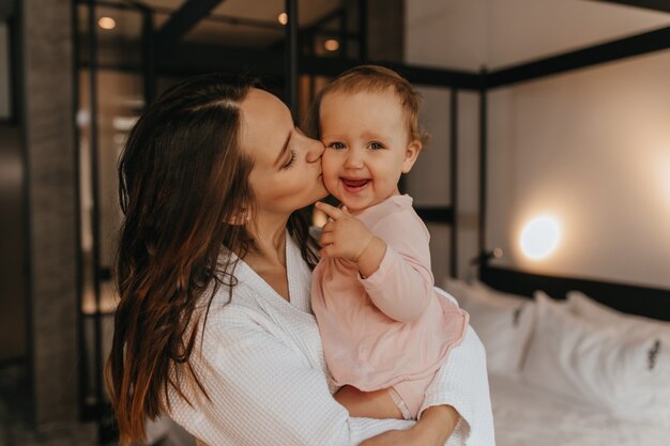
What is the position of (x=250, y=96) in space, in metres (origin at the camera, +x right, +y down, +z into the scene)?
(-0.14, -0.21, 1.05)

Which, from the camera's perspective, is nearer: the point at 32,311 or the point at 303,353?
the point at 303,353

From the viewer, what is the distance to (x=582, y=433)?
7.23 feet

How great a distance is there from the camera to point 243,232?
1.17 m

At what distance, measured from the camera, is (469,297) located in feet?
10.8

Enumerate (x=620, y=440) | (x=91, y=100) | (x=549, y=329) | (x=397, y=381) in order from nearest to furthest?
(x=397, y=381)
(x=620, y=440)
(x=549, y=329)
(x=91, y=100)

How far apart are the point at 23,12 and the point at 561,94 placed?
3.18 m

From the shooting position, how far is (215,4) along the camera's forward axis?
2055mm

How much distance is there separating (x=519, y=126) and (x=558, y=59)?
0.54 m

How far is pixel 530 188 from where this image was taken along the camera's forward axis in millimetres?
3420

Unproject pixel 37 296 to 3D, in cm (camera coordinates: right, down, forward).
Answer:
(-185, 46, 388)

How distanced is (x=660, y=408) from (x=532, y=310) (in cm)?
79

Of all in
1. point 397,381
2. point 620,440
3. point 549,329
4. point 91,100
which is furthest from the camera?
point 91,100

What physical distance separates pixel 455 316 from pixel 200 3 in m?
1.56

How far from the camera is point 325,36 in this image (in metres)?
4.55

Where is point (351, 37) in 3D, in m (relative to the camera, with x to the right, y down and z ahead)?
(0.12, -1.33, 4.47)

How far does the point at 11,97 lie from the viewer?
491 centimetres

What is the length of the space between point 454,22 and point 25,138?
2.72 meters

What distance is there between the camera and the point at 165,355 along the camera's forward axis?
38.6 inches

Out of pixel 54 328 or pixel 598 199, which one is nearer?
pixel 598 199

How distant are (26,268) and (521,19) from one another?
342 cm

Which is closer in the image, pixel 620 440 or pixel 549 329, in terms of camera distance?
pixel 620 440

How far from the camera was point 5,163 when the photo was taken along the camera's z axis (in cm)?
490
